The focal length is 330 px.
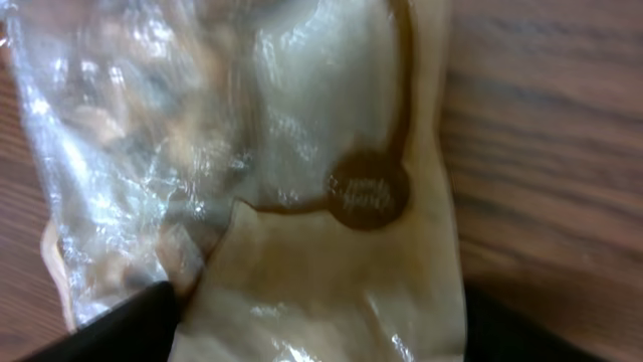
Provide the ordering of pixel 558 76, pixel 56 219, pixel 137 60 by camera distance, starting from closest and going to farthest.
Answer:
pixel 558 76 → pixel 137 60 → pixel 56 219

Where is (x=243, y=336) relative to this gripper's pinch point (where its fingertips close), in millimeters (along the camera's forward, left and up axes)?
(2, 22, -12)

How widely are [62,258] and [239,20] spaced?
11.4 cm

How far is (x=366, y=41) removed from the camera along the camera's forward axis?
8.5 centimetres

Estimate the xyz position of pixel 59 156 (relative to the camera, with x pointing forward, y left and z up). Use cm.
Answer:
(11.7, 9.4, 0.8)

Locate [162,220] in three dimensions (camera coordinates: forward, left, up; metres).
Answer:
(0.106, 0.051, -0.013)

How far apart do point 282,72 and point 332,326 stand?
72 mm

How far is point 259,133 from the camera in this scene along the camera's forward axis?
0.306ft

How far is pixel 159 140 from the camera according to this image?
10.3 centimetres

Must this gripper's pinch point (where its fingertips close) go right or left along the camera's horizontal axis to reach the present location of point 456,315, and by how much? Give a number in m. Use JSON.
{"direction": "right", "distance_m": 0.037}

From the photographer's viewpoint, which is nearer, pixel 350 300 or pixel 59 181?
pixel 350 300

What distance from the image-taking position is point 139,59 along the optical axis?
0.101 meters

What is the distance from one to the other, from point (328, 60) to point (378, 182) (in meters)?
0.035

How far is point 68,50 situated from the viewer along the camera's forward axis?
0.109 meters

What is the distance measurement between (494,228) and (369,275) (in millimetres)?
37

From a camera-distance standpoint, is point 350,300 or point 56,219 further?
point 56,219

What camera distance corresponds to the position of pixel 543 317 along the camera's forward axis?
9.2cm

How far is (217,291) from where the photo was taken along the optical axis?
9.7 centimetres

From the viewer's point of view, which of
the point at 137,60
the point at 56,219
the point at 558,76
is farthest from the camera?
the point at 56,219

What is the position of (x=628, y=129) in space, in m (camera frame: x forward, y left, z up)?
(0.078, -0.075, 0.012)

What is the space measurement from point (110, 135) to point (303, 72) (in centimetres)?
7.1

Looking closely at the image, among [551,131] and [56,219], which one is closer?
[551,131]

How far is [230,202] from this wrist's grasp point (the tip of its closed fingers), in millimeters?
39

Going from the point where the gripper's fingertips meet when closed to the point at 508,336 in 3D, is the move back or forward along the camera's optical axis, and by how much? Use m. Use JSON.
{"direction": "back", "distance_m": 0.027}

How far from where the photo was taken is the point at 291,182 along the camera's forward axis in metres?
0.094

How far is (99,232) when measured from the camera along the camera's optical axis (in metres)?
0.115
